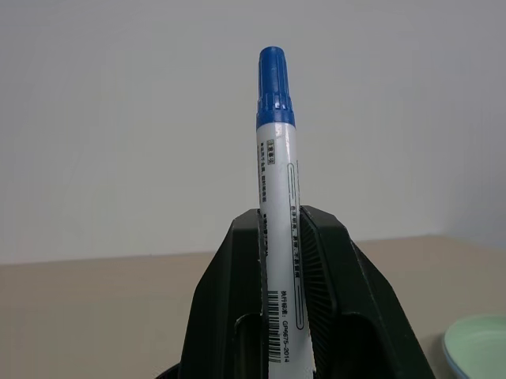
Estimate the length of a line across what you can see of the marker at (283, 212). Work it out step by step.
Physical size ~ 1.1 cm
Opposite edges: (261, 214), (298, 212)
Size in pixels = sqrt((298 - 261)**2 + (214 - 212)**2) = 37 px
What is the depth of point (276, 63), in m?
0.109
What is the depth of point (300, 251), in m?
0.090
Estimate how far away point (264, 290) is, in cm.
6.3
